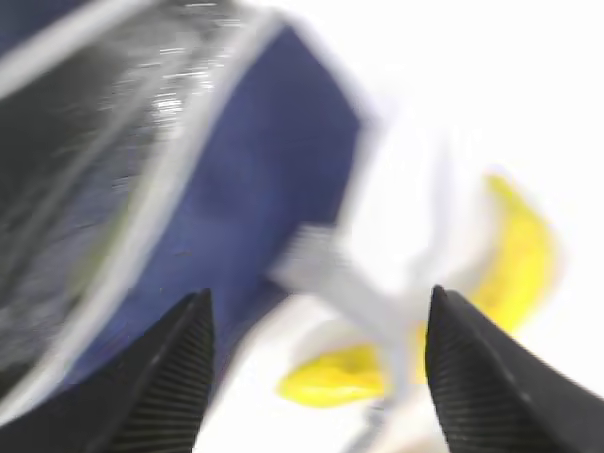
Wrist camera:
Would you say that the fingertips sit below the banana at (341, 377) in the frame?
No.
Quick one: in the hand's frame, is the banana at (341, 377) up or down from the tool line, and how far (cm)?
Shift 16.4 centimetres down.
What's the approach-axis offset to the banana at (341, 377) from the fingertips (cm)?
Around 16.3 centimetres to go.
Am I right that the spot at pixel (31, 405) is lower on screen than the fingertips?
Yes.
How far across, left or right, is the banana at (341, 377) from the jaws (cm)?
That's 1.9 centimetres to the right.
